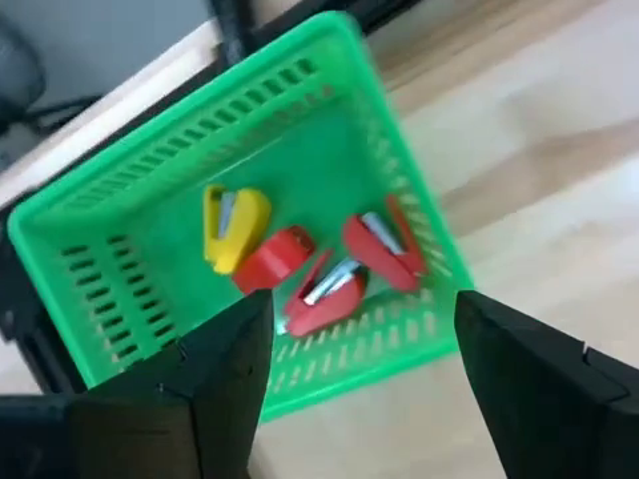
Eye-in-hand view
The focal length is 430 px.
Question: What's the depth of the yellow stapler at pixel (x=232, y=226) in this frame in centimetres? Digits only.
Answer: 18.8

Question: Camera distance of the green basket at pixel (x=139, y=200) in centimetres? Digits only.
Answer: 19.8

Question: Where along the depth axis is the point at (x=272, y=100), counting from the camera in centimetres? Digits only.
Answer: 16.2

Question: Calculate the distance from the point at (x=200, y=76) to the green basket at pixel (x=139, y=200). (in centimetres) Digits only.
Answer: 6.2

Question: Of the point at (x=563, y=230) and the point at (x=406, y=338), which is a longer way from the camera?
Answer: point at (x=563, y=230)

Question: What is the depth value of the point at (x=458, y=454) in centimetres? Digits only.
Answer: 19.8

Question: In this picture, how far from the camera is the point at (x=168, y=162) in centimetres? Digits only.
Answer: 17.5

